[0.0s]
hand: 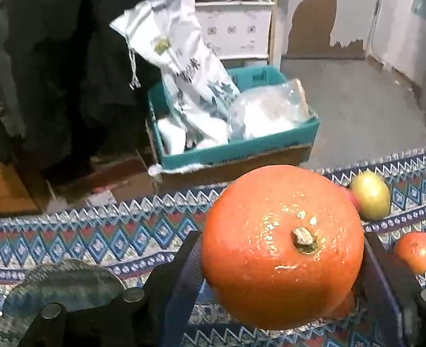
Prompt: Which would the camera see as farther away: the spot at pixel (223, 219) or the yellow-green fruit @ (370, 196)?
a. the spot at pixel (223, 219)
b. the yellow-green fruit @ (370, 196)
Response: b

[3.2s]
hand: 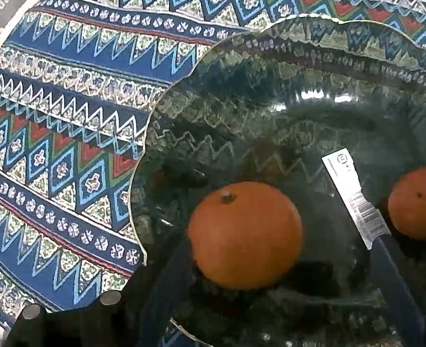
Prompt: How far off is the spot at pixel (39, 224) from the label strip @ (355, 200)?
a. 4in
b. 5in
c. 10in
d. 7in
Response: c

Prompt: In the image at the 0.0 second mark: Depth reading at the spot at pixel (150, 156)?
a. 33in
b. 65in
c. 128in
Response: a

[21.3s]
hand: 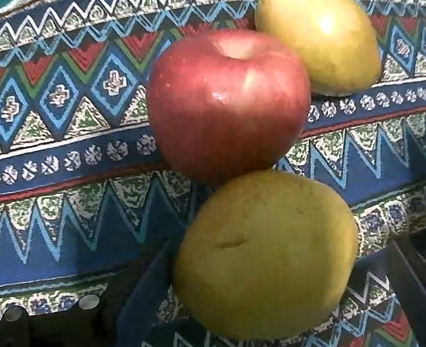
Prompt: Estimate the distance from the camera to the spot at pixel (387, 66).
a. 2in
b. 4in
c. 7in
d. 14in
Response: c

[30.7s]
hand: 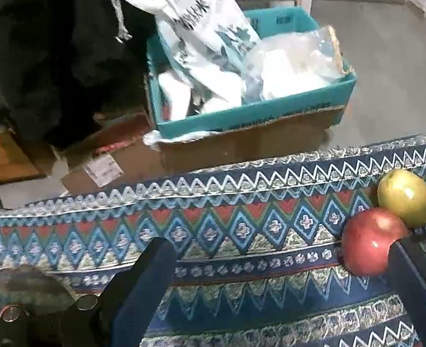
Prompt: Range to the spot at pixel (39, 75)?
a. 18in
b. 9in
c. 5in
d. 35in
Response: a

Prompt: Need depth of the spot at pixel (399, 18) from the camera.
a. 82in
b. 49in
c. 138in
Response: b

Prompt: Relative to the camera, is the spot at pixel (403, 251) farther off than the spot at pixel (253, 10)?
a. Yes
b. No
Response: b

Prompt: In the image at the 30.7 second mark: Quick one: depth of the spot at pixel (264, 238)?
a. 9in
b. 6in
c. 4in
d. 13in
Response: d

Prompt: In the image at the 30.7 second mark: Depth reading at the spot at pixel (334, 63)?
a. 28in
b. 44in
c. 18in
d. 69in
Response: c

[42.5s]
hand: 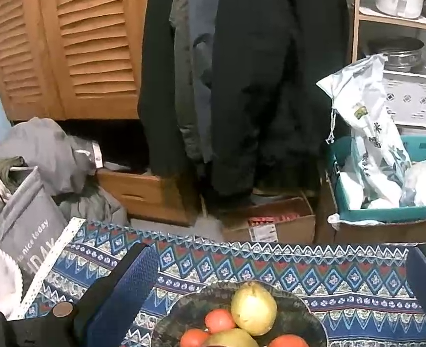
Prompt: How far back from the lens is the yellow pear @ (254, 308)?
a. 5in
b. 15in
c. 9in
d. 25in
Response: b

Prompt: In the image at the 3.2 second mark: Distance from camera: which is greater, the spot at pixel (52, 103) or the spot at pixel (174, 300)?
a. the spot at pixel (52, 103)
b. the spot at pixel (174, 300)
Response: a

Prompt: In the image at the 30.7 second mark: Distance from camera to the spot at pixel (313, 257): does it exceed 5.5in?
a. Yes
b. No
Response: a

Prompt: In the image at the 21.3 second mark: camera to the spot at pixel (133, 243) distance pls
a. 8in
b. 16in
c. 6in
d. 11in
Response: c

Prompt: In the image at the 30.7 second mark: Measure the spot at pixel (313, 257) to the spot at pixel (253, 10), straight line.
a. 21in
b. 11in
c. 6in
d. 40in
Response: a

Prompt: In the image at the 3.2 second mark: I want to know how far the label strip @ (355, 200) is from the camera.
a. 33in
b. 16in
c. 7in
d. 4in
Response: c

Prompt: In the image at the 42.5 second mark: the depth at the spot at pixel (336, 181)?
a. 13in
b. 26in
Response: b

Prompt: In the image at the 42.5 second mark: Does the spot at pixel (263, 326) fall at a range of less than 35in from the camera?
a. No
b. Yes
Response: b

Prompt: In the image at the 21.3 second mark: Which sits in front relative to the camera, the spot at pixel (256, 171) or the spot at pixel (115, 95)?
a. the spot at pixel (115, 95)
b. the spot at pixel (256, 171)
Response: b

